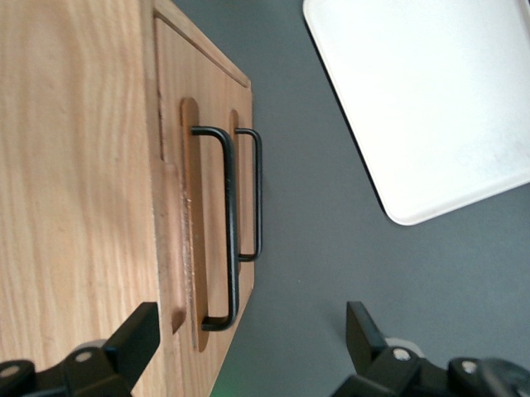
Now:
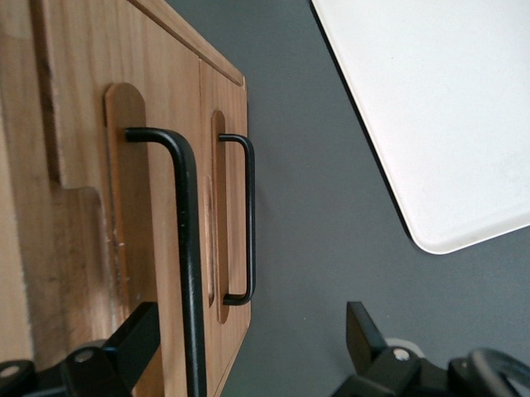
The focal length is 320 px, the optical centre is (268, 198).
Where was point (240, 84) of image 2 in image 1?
[247, 87]
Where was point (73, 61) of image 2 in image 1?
[169, 87]
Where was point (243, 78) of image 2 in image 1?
[249, 81]
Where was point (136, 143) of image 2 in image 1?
[196, 136]
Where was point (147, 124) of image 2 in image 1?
[199, 123]
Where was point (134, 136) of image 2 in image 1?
[196, 131]
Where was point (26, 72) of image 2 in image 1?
[153, 97]
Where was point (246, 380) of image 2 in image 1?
[250, 334]
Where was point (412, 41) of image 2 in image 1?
[386, 53]
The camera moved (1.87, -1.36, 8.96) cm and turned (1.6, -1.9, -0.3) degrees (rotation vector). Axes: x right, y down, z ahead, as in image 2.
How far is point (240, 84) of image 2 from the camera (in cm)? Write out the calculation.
Match in image 1: (247, 87)
Lens distortion: small
Corrected for the turn = (247, 87) rotated by (-1.6, 1.9, 0.3) degrees = (258, 97)
Disparity in x = 258 - 240 = 18 px
Pixels from centre = 258 - 268 = -10 px
Depth = (focal length * move right - pixels from centre * move ahead) / disparity = (320 * 1.87 - (-10) * 8.96) / 18 = (598.4 - (-89.6)) / 18 = 688 / 18 = 38.2 cm
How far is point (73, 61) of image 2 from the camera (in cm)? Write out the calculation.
Match in image 1: (169, 87)
Lens distortion: small
Corrected for the turn = (169, 87) rotated by (-1.6, 1.9, 0.3) degrees = (182, 97)
Disparity in x = 182 - 73 = 109 px
Pixels from centre = 182 - 268 = -86 px
Depth = (focal length * move right - pixels from centre * move ahead) / disparity = (320 * 1.87 - (-86) * 8.96) / 109 = (598.4 - (-770.56)) / 109 = 1368.96 / 109 = 12.6 cm
